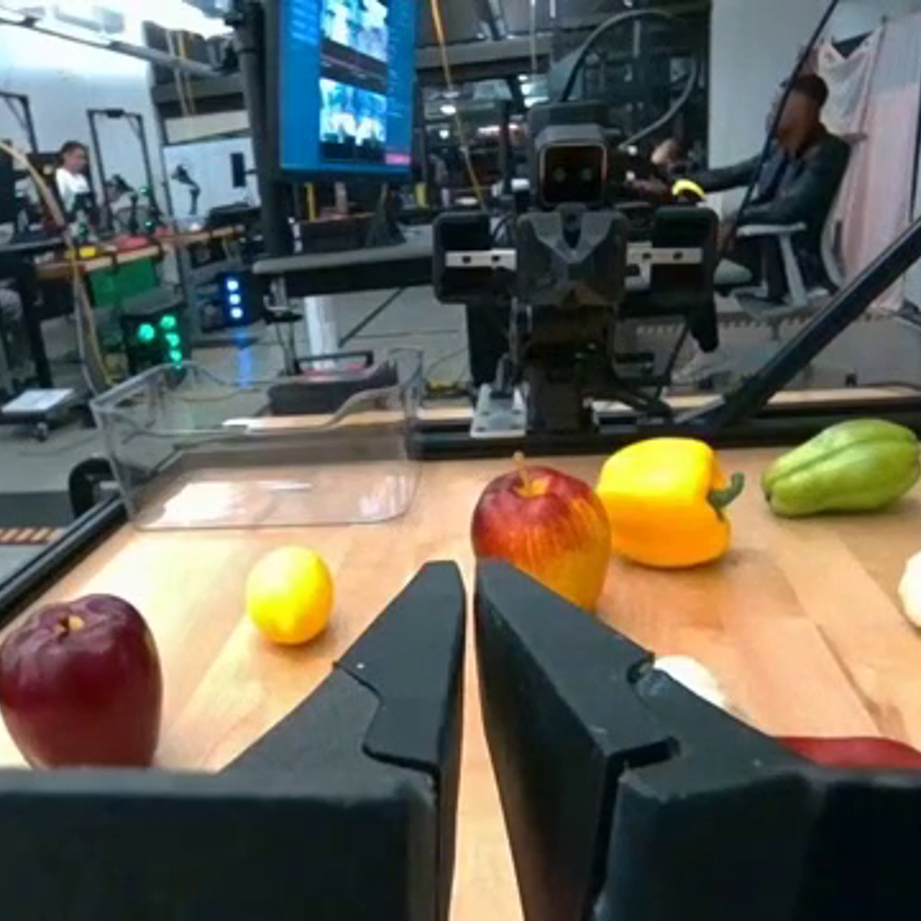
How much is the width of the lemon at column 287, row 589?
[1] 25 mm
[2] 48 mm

[2]

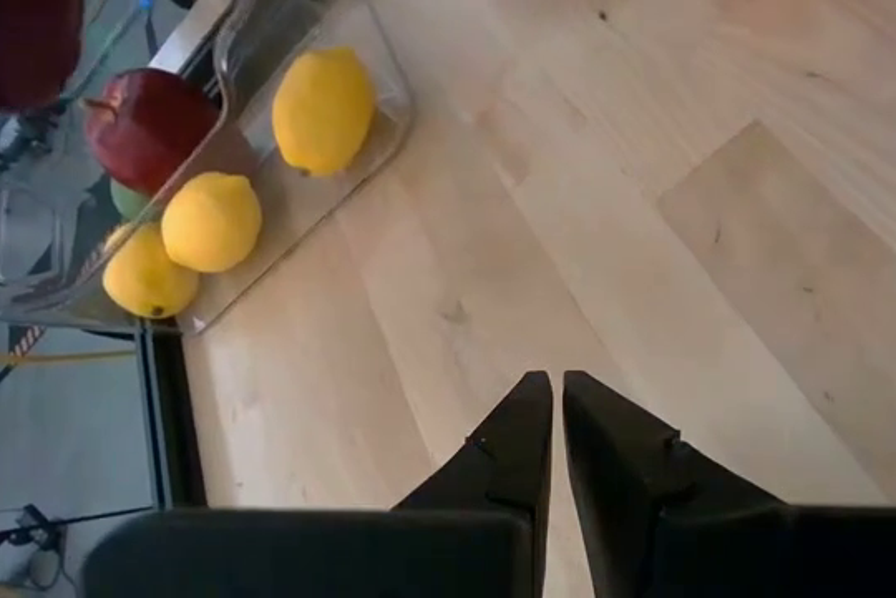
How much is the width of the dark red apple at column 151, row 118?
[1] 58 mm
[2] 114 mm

[1]

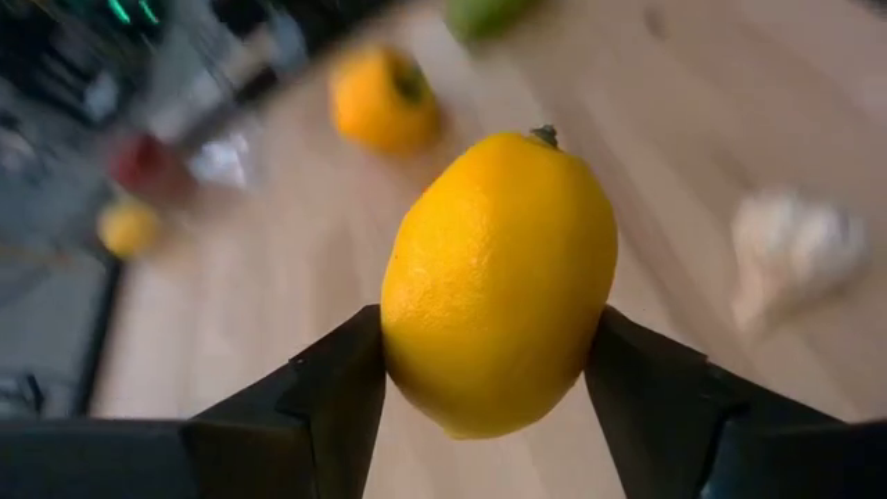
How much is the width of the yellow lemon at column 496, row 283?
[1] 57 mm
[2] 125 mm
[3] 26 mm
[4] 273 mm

[1]

